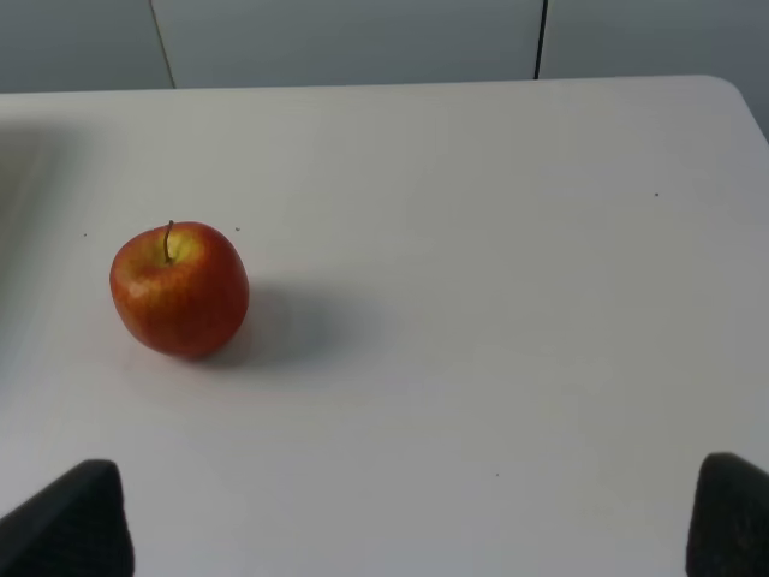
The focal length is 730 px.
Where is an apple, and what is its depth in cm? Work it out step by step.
Pixel: (177, 277)
Edges: (156, 228), (206, 353)
Size in the image = sqrt((206 - 156)^2 + (353 - 228)^2) = 135 px
Actual size ≈ 8.1 cm
Distance = focal length * actual size / size in the image = 730 * 8.1 / 135 = 43.8 cm
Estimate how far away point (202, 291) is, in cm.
42.2
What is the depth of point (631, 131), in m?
0.605
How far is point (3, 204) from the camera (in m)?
0.562
